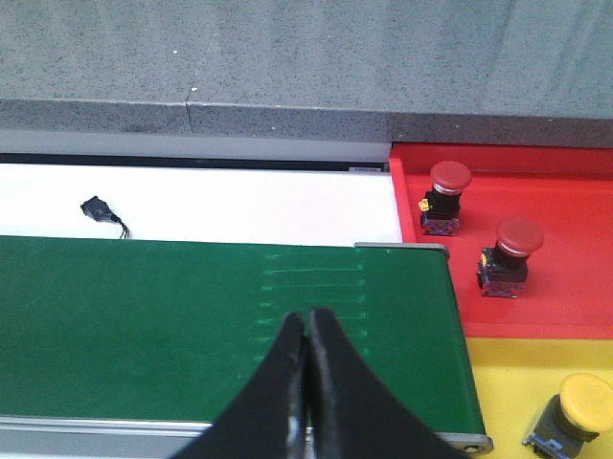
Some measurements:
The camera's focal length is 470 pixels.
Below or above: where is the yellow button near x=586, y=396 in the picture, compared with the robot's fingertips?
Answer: In the picture, the yellow button near x=586, y=396 is below the robot's fingertips.
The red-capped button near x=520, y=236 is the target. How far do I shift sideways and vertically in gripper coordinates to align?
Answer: The gripper should go 7.0 inches right and 3.2 inches down.
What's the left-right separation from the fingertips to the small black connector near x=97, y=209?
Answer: About 8.7 inches left.
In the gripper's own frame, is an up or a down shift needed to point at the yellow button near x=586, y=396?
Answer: In the gripper's frame, the vertical direction toward the yellow button near x=586, y=396 is down.
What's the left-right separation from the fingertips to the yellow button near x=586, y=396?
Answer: About 7.0 inches right.
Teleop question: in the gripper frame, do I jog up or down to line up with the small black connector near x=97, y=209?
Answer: Move the gripper down.
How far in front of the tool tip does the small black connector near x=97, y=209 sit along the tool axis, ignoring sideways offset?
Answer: About 14.9 inches, forward only.
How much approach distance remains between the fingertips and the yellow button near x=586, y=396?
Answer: Around 5.5 inches to go.
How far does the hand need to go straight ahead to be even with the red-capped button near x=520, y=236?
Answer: Roughly 10.3 inches.
